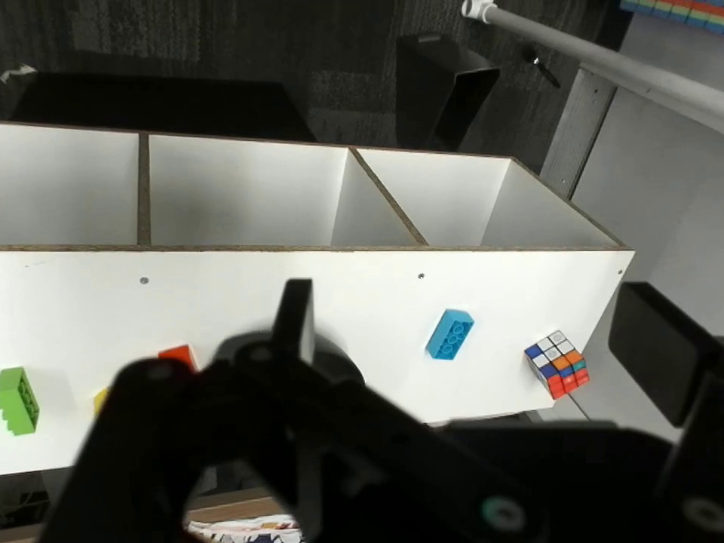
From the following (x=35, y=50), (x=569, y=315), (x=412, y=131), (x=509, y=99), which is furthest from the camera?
(x=509, y=99)

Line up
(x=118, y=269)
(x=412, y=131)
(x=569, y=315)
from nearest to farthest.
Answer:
(x=118, y=269), (x=569, y=315), (x=412, y=131)

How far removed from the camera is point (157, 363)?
10.6 centimetres

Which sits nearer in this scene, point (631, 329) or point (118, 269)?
point (631, 329)

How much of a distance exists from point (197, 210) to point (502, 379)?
20.83 inches

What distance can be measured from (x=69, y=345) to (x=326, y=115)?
3.510ft

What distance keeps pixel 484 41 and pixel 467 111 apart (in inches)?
10.42

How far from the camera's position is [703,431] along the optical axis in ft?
0.279

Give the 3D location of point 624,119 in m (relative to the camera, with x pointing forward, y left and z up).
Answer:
(1.452, -0.685, 0.398)

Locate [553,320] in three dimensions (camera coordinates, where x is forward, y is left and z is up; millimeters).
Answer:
(749, -259, -66)

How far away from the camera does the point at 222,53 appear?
1.312 metres

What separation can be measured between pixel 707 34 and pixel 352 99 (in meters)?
0.847

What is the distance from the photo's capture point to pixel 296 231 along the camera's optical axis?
3.091 ft

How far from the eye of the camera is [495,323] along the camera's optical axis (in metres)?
0.716

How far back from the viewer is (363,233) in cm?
83.9

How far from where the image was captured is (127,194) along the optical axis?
0.804 meters

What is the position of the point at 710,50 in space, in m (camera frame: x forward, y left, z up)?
(1.272, -0.796, 0.507)

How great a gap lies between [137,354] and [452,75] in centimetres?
90.2

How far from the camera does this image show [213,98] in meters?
1.343

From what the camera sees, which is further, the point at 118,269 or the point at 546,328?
the point at 546,328

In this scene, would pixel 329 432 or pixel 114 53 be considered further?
pixel 114 53

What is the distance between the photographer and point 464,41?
1475mm

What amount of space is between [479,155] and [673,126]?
2.195ft
